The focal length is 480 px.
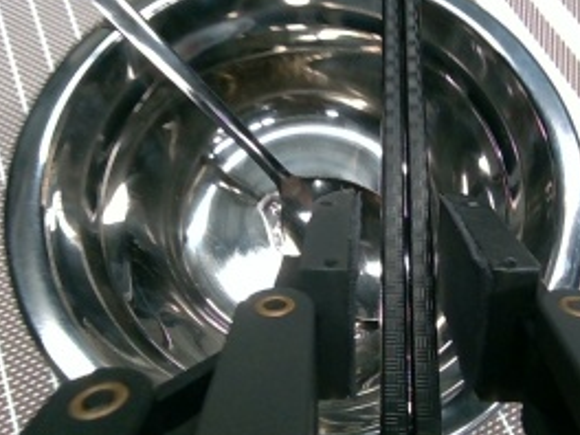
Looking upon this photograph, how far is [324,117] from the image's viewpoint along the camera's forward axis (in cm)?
16.6

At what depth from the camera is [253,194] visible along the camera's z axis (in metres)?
0.16

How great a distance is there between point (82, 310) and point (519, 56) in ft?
0.41

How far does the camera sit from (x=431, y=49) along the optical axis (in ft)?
0.45

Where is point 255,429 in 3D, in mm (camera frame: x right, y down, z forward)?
(-3, 22, 52)

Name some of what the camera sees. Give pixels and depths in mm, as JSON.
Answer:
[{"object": "spoon", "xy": [187, 77], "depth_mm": 137}, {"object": "steel bowl", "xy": [113, 214], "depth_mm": 137}]

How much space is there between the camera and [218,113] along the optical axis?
13.9 centimetres

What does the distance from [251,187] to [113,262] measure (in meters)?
0.05

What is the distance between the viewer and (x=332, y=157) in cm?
16.5

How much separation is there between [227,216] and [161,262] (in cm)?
2.6

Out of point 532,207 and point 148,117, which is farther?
point 148,117

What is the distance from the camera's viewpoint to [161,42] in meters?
0.13

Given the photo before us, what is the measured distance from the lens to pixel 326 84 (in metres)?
0.16

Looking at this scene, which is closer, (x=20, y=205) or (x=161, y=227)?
(x=20, y=205)

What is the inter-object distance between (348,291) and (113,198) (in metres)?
0.09

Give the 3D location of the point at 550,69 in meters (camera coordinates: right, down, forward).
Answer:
(0.105, -0.060, 0.179)

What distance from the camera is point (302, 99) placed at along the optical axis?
164mm

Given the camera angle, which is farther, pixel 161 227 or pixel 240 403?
pixel 161 227
